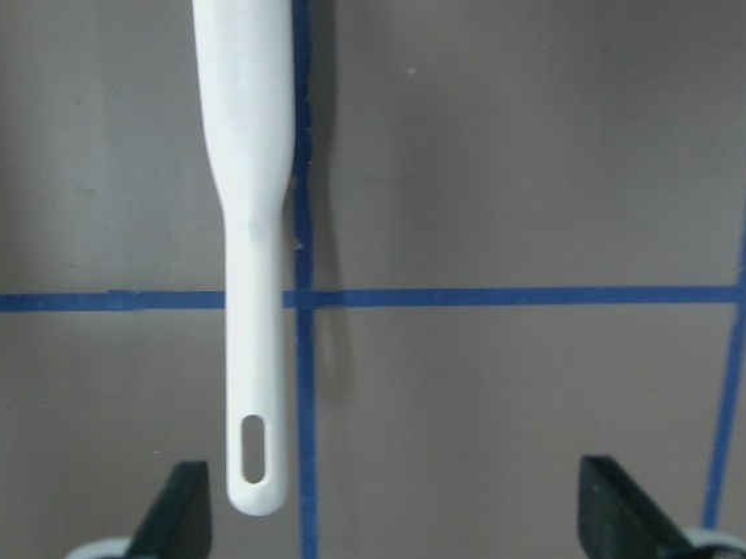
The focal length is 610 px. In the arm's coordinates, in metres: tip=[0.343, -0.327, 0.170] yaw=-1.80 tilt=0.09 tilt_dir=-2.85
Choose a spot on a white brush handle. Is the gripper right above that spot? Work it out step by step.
White brush handle: pixel (243, 133)
Where the gripper would land: (353, 304)
Gap right in the image ≈ -0.047 m
Gap up in the image ≈ 0.092 m
Image right, in the arm's axes = (cos(yaw), sin(yaw)) = (cos(-1.80), sin(-1.80)) = (-0.227, -0.974)
Image up, in the arm's axes = (-sin(yaw), cos(yaw)) = (0.974, -0.227)
Move = gap right * image right + gap up * image up = -0.047 * (-0.227, -0.974) + 0.092 * (0.974, -0.227) = (0.100, 0.025) m
New position = tip + move = (0.343, -0.327) + (0.100, 0.025) = (0.443, -0.302) m
Length of the move = sqrt(0.100^2 + 0.025^2) = 0.103 m
Lined up (within 0.02 m)? 0.103 >= 0.02, so no
